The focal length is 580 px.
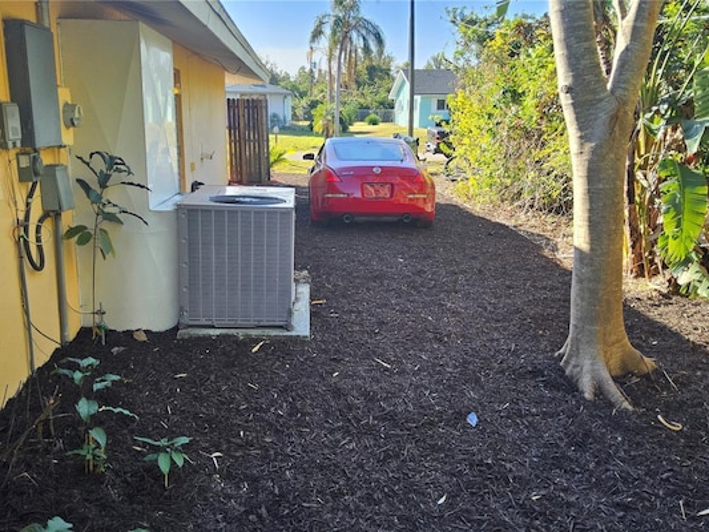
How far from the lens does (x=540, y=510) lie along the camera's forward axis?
2869 millimetres

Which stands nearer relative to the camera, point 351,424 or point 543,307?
point 351,424

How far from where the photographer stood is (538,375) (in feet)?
13.8

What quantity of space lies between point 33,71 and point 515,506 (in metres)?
3.65

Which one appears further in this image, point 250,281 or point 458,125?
point 458,125

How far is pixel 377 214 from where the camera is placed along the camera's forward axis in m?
9.26

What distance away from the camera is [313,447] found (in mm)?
3332

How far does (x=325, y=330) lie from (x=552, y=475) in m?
2.38

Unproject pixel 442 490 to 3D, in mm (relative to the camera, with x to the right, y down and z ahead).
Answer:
(449, 1148, 3004)

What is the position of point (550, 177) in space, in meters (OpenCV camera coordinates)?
(3.34, -1.51, 10.08)

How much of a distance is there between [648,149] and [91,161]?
5.38 meters

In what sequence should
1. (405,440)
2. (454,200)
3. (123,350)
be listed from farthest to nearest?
(454,200), (123,350), (405,440)

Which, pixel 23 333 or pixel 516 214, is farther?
pixel 516 214

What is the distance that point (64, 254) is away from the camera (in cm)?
420

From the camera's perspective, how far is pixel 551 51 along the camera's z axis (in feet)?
30.9

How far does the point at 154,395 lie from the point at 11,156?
170cm

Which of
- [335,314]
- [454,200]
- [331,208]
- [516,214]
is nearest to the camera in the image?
[335,314]

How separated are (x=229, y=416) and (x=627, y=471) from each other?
2279 millimetres

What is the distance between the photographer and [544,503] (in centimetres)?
292

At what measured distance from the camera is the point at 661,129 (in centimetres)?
573

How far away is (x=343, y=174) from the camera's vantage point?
9.12m

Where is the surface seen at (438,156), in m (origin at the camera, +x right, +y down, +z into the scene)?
(3.82, -5.02, 26.82)

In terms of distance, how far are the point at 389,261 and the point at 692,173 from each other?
12.0 feet
